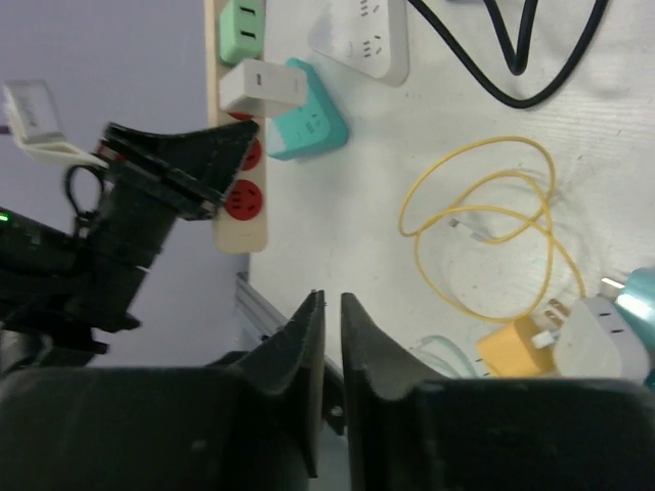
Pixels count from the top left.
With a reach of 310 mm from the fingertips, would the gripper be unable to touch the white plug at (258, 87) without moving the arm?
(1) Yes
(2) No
2
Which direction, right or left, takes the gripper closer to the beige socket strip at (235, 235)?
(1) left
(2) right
1
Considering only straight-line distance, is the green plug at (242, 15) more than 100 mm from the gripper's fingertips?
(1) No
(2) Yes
2
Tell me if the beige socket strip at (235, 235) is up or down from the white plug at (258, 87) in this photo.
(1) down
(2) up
1
